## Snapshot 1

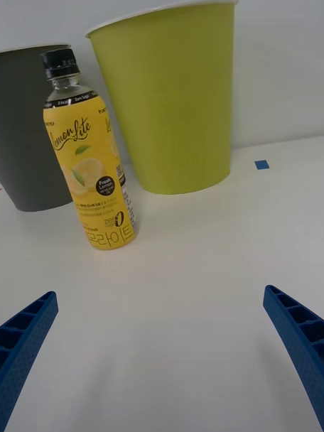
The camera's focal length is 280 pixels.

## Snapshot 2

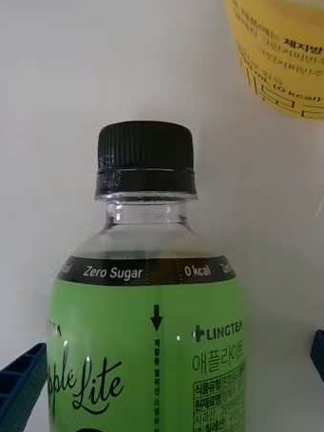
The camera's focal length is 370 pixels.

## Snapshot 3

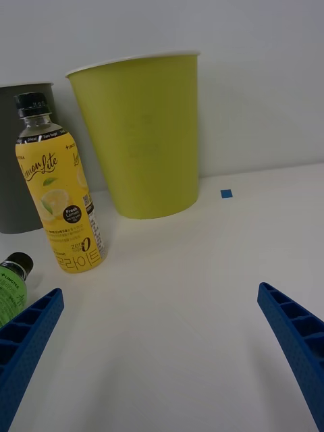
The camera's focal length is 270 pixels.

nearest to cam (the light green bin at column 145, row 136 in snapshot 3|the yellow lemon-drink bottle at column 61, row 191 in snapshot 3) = the yellow lemon-drink bottle
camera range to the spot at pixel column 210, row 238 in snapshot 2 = 0.15m
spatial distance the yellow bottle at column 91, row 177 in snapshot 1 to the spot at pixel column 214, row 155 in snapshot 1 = 0.20m
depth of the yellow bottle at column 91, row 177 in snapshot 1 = 0.28m
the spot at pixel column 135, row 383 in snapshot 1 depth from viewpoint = 0.19m
